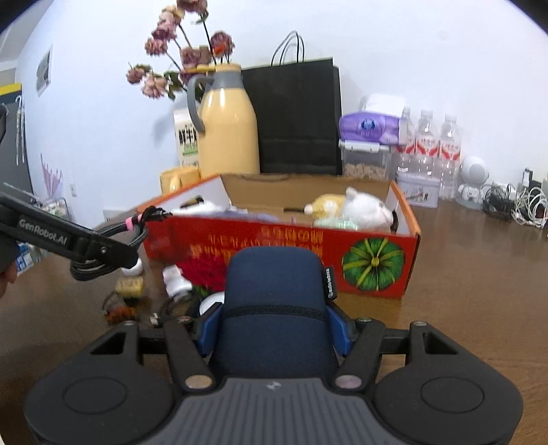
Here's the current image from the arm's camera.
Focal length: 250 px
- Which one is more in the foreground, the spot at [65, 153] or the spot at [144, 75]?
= spot at [144, 75]
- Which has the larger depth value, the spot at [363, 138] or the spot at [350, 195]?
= spot at [363, 138]
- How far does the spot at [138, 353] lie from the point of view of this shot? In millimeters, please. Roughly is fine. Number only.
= 69
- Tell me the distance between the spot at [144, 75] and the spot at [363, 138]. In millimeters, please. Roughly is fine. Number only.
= 650
